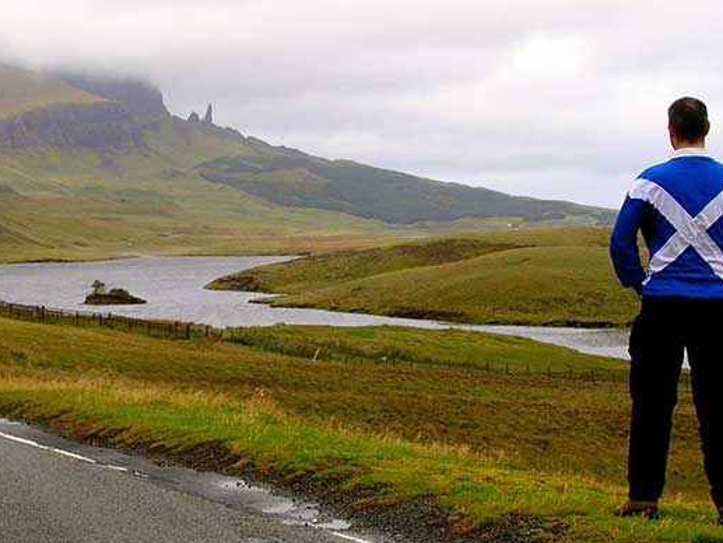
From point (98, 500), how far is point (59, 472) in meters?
2.44

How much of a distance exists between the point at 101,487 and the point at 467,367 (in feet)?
177

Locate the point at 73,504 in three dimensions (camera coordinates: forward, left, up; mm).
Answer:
(12778, 3340, -2703)

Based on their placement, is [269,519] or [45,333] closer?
[269,519]

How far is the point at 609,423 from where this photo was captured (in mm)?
39677

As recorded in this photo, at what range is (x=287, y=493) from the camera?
14213 millimetres

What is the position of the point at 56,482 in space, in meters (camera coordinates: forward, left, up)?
(14.40, 3.98, -2.75)

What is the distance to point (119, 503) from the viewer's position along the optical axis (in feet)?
42.4

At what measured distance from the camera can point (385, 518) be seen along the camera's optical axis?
12.3 meters

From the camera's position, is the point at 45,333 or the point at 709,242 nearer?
the point at 709,242

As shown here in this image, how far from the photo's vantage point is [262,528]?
11491 millimetres

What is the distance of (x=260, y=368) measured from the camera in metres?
53.1

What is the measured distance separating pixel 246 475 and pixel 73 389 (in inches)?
513

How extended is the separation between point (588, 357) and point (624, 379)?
51.1 ft

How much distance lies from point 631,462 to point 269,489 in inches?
218

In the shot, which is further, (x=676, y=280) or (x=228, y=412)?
(x=228, y=412)

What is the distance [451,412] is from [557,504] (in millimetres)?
28082

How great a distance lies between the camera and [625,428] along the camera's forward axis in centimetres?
3851

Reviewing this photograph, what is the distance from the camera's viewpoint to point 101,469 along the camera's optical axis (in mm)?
15718

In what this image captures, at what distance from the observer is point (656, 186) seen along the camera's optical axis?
997cm

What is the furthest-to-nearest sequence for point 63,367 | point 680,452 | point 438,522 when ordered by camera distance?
point 63,367, point 680,452, point 438,522

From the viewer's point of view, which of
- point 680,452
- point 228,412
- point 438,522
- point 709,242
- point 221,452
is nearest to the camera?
point 709,242

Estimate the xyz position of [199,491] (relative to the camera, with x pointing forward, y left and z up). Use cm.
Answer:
(1427, 211, -286)
